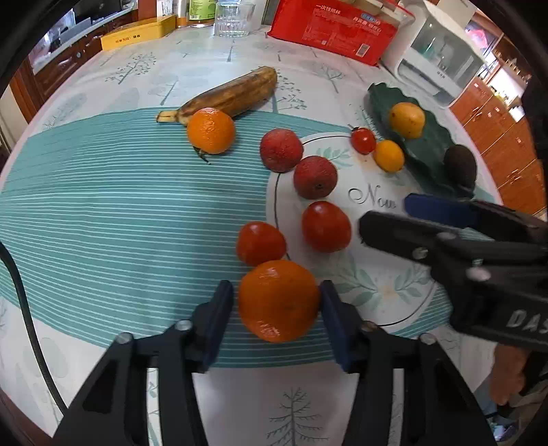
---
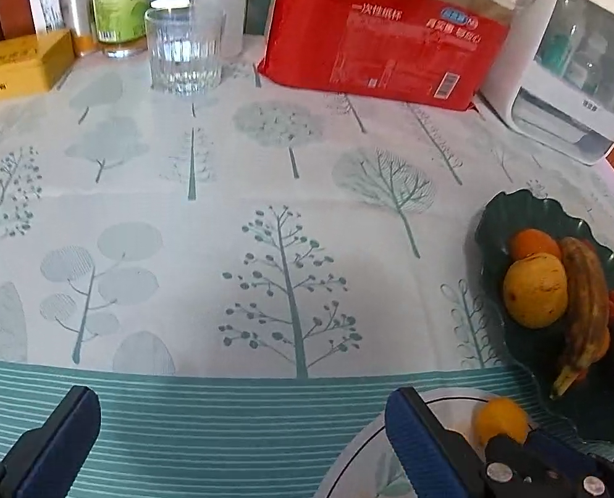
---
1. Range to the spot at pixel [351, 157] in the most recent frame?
0.339 m from the camera.
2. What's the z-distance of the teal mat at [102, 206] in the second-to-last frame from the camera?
Depth: 0.128 m.
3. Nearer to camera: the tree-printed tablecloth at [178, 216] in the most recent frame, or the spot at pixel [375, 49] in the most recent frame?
The tree-printed tablecloth at [178, 216] in the most recent frame, I think.
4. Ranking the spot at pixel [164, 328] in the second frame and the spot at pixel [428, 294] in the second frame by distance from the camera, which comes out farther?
The spot at pixel [428, 294] in the second frame, by depth.
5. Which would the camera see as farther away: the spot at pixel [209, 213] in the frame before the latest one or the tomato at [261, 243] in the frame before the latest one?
I think the spot at pixel [209, 213] in the frame before the latest one.
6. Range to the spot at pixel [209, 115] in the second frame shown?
That's 0.340 m.
